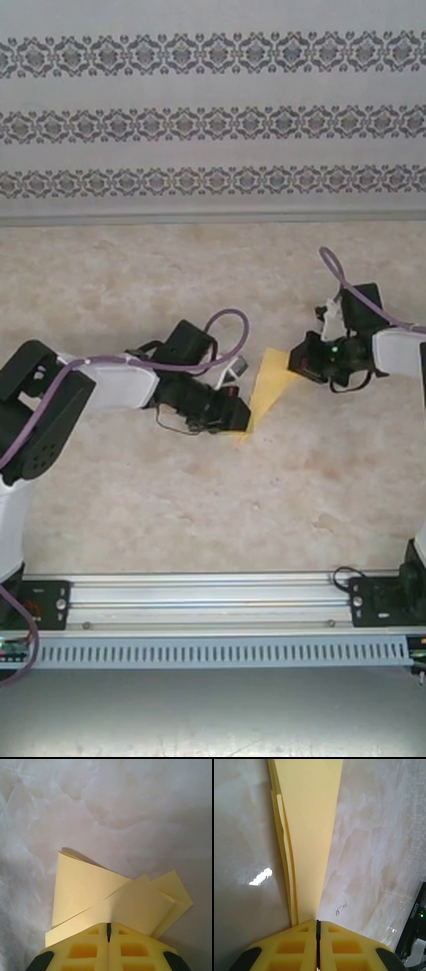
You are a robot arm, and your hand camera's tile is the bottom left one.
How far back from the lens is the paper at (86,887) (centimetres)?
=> ~10.1 cm
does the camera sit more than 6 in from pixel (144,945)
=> no
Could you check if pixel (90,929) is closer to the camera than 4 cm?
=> no
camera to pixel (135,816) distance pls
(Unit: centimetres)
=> ~7.7 cm
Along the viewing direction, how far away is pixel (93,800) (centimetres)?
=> ~9.1 cm
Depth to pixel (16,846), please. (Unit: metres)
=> ~0.153 m
